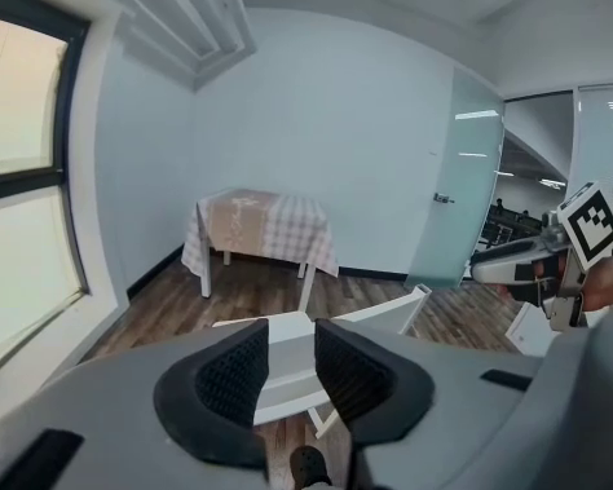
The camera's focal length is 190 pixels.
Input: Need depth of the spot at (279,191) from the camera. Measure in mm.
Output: 1673 millimetres
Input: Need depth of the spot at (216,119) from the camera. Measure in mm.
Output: 1389 millimetres
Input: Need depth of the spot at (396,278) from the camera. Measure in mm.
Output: 2111 millimetres
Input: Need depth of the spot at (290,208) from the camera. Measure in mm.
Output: 1181 millimetres
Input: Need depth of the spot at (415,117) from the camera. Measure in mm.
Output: 1474 millimetres
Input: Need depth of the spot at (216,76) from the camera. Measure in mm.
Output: 1236 millimetres
